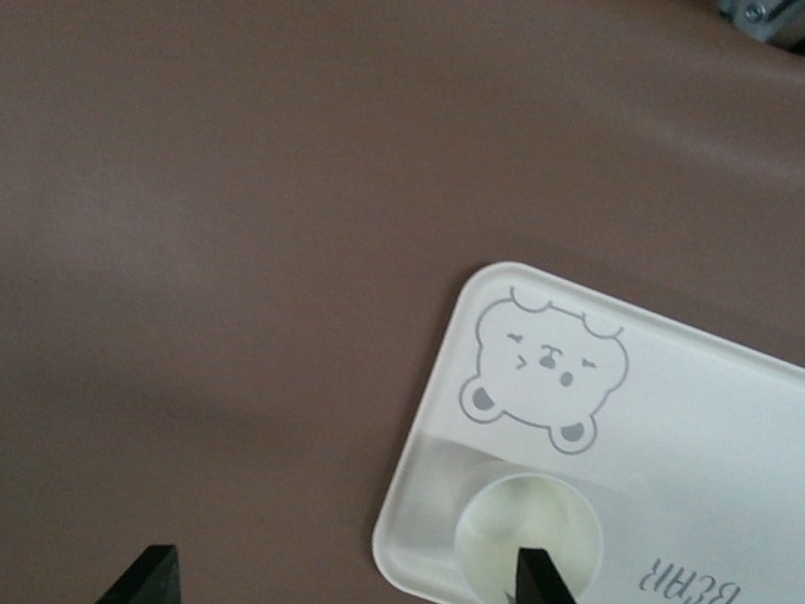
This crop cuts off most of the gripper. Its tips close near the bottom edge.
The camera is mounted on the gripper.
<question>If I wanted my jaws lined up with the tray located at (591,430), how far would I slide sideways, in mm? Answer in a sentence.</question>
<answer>The horizontal offset in the image from the tool tip to the tray located at (591,430) is 146mm right.</answer>
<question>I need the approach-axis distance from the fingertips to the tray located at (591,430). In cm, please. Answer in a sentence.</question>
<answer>The fingertips would draw even with the tray located at (591,430) after a forward move of 21.1cm.</answer>
